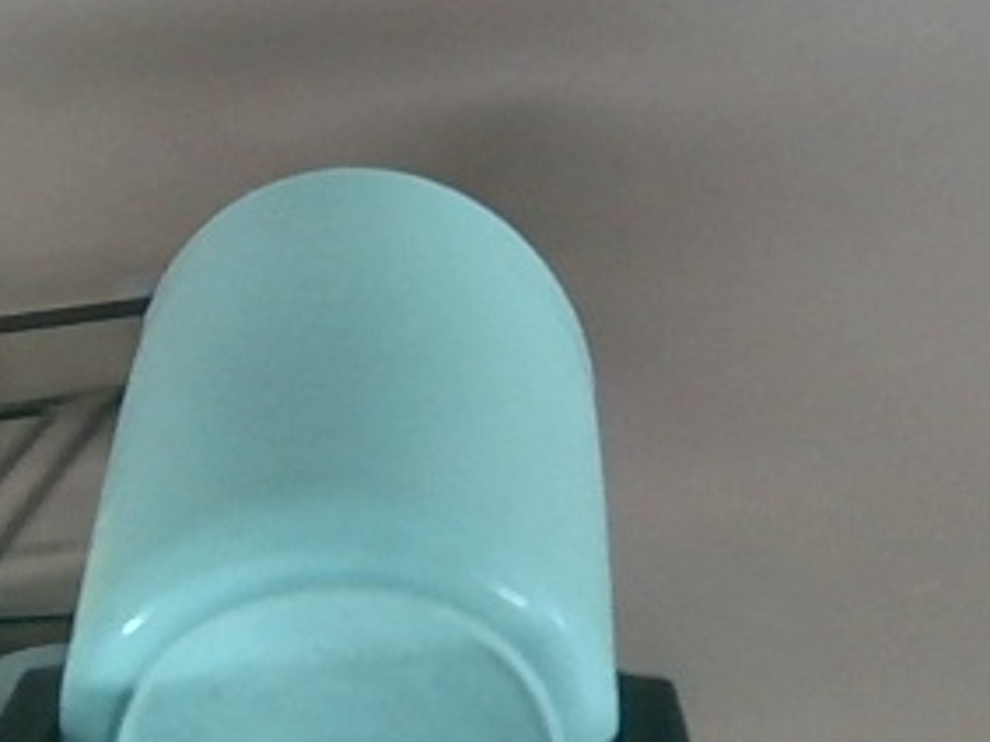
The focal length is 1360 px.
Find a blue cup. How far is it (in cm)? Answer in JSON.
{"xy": [341, 673], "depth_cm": 13.6}
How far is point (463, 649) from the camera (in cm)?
13.6
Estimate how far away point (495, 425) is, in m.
0.158
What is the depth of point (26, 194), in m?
0.405
